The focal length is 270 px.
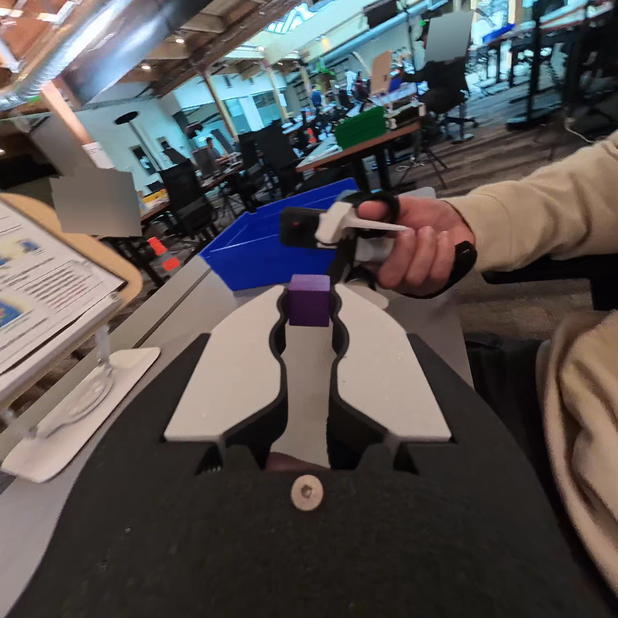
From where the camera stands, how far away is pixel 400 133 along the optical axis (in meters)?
1.455

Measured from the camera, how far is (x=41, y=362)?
32.1cm

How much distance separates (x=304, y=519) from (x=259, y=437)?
2.8 cm

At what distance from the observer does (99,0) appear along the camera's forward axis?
3003mm

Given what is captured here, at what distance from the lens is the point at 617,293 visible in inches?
14.56

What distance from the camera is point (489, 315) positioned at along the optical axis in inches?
46.06

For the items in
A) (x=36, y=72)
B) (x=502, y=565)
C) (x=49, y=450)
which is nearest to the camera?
(x=502, y=565)

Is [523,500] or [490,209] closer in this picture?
[523,500]

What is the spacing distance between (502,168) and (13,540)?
3.116m

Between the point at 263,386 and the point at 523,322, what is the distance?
1.344m

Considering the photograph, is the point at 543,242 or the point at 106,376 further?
the point at 106,376

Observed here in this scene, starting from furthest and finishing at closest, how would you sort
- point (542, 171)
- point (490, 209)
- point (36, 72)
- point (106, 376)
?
point (36, 72) > point (106, 376) > point (542, 171) > point (490, 209)

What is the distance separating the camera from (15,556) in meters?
0.281

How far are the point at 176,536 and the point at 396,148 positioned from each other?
13.750ft

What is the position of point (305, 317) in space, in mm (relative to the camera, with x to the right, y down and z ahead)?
(-2, 4, 131)

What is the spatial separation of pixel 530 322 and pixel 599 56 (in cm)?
306.2

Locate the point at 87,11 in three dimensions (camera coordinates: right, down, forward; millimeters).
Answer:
(-2570, -3451, 3087)

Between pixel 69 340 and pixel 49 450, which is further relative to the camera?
pixel 49 450

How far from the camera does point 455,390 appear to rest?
0.073 m

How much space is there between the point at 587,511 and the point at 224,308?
0.544 metres

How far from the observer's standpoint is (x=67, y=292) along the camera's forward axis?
0.383 meters

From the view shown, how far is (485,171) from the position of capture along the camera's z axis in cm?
232.8

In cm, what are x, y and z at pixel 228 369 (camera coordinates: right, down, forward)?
(-2.4, 1.8, 8.0)
